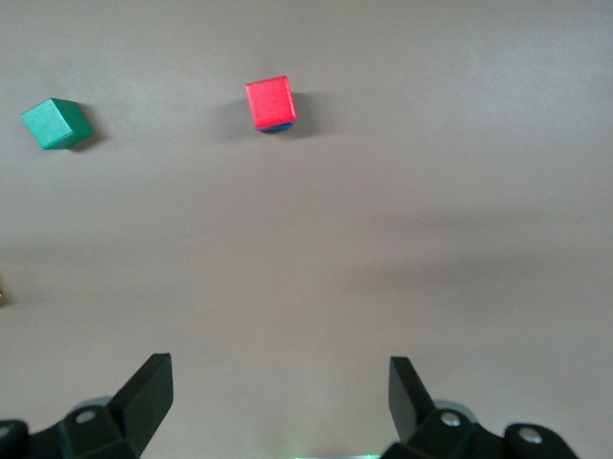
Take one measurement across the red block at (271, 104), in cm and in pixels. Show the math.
Physical size ≈ 5.1 cm
Edge pixels: (250, 110), (293, 99)
Size in pixels = sqrt((293 - 250)^2 + (110 - 99)^2) = 44 px
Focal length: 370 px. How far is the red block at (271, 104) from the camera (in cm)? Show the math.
Distance = focal length * physical size / size in pixels = 370 * 5.1 / 44 = 42.9 cm
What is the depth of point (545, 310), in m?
0.598
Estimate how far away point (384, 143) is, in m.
0.532
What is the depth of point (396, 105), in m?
0.520
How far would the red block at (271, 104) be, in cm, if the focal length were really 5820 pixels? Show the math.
Distance = focal length * physical size / size in pixels = 5820 * 5.1 / 44 = 674.6 cm
